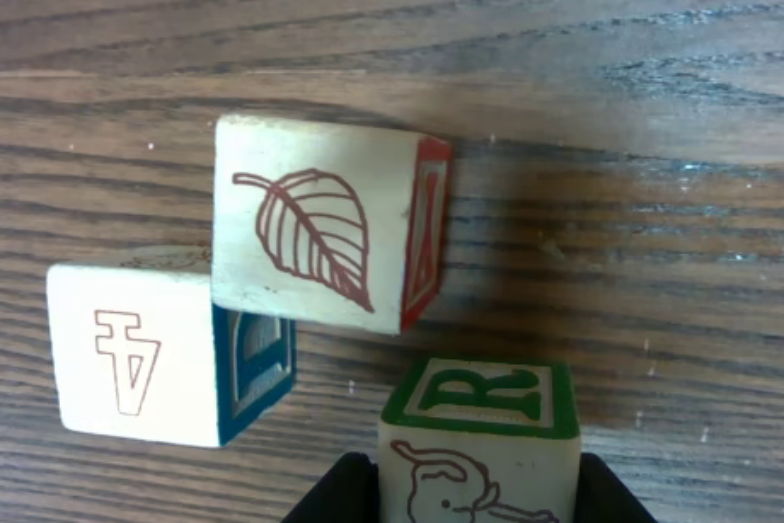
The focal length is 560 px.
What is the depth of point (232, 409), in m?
0.094
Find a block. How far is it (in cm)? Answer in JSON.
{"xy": [172, 365], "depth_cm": 8.9}
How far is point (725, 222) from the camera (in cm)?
9.9
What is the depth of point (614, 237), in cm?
10.3
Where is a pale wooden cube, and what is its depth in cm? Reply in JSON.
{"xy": [331, 189], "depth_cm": 7.9}
